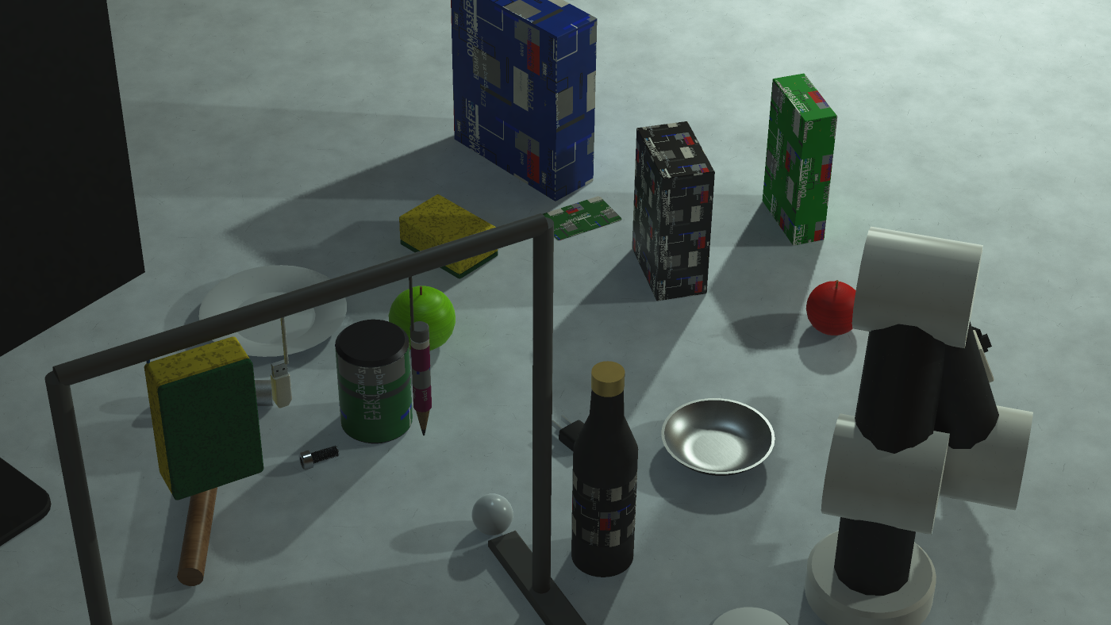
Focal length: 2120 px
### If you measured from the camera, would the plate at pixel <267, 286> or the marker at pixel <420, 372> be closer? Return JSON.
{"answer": "marker"}

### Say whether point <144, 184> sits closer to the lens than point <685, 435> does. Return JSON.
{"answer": false}

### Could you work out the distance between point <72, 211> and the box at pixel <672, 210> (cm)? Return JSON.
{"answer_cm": 64}

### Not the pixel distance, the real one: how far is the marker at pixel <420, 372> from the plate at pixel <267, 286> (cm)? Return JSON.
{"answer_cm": 65}

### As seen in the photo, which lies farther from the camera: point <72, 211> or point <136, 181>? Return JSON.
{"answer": "point <136, 181>"}

